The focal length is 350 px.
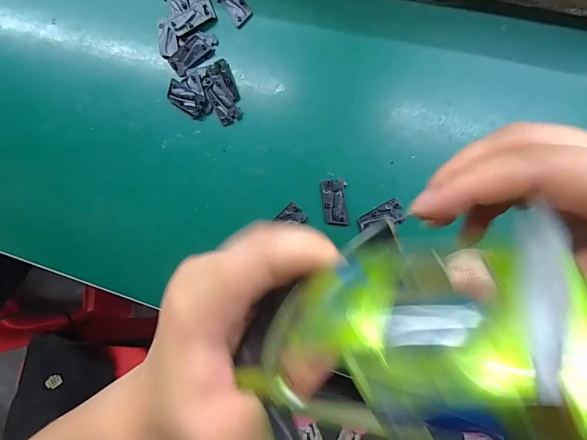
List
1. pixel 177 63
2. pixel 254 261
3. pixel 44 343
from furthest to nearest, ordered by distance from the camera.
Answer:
pixel 44 343, pixel 177 63, pixel 254 261

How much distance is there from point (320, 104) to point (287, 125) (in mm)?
30

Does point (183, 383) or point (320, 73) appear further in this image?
point (320, 73)

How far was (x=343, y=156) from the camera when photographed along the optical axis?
0.855 ft

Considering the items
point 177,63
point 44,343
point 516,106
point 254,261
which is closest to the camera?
point 254,261

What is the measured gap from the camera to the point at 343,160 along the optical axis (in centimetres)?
26.1

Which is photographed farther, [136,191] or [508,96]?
[136,191]

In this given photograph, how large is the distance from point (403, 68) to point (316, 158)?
0.299ft

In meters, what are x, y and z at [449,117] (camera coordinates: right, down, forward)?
(0.112, -0.074, 0.251)

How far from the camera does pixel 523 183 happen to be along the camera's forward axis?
11.6cm

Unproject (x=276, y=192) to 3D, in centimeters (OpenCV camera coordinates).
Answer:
(-1.3, -2.1, 26.5)

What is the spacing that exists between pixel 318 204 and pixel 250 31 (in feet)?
0.486

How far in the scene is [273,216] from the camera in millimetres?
264

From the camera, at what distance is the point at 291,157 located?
26.7 centimetres

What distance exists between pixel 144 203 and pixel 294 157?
0.414 ft

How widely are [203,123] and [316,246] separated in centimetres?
18.7

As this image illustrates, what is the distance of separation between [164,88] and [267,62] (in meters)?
0.086

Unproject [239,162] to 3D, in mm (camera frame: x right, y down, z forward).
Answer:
(-42, -46, 272)

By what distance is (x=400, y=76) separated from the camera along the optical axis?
256mm

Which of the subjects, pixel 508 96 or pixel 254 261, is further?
pixel 508 96

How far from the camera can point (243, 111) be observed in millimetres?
273

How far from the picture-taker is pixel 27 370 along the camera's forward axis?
20.21 inches

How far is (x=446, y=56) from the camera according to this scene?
0.250 metres
